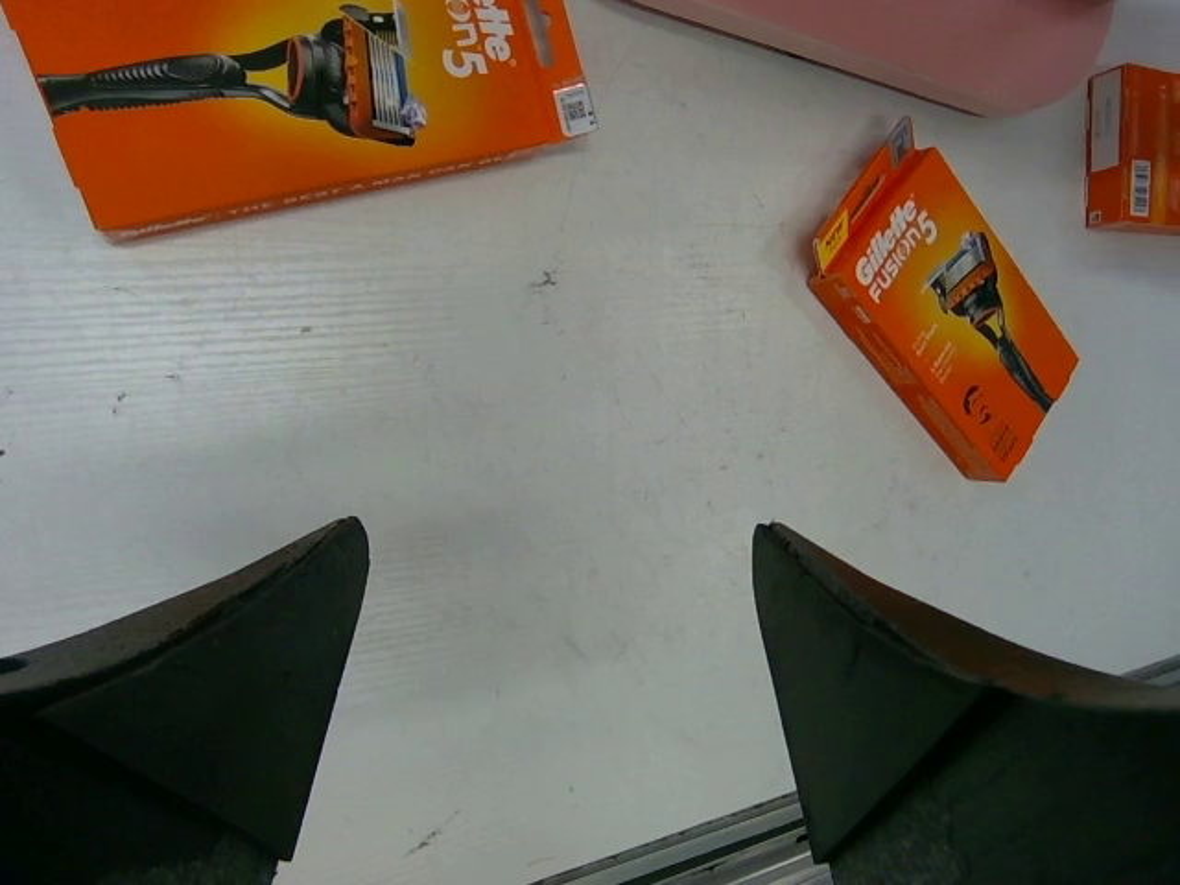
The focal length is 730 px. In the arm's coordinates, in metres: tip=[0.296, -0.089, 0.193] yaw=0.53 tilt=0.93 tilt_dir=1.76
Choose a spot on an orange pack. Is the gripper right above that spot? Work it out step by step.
Orange pack: pixel (919, 281)
Where the gripper would land: (411, 478)
Gap right in the picture ≈ 0.269 m
Gap up in the picture ≈ 0.102 m
Picture right, in the arm's axes = (cos(yaw), sin(yaw)) = (cos(0.53), sin(0.53)) = (0.863, 0.506)
Picture up, in the arm's axes = (-sin(yaw), cos(yaw)) = (-0.506, 0.863)
Move = gap right · picture right + gap up · picture up = 0.269 · (0.863, 0.506) + 0.102 · (-0.506, 0.863) = (0.181, 0.224) m
Goal = tip + move = (0.296, -0.089) + (0.181, 0.224) = (0.477, 0.135) m
Distance to move = √(0.181² + 0.224²) = 0.288 m
Lined up (within 0.02 m)? 0.288 ≥ 0.02, so no
